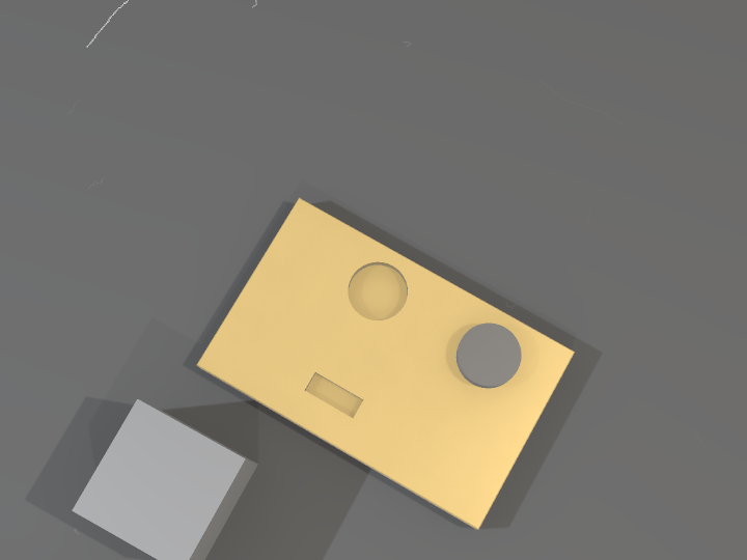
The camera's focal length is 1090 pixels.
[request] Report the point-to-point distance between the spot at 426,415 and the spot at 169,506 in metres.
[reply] 0.133
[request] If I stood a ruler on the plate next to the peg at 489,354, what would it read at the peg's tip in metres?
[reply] 0.009
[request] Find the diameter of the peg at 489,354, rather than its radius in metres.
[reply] 0.031
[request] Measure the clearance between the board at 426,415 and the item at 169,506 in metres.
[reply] 0.027
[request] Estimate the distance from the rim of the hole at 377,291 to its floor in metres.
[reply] 0.007
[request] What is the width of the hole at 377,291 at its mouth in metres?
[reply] 0.030
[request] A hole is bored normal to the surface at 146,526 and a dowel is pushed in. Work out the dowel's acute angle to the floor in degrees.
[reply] 90
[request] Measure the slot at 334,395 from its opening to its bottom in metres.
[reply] 0.005
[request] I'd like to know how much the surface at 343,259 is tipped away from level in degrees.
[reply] 0
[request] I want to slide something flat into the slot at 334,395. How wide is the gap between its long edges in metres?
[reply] 0.011
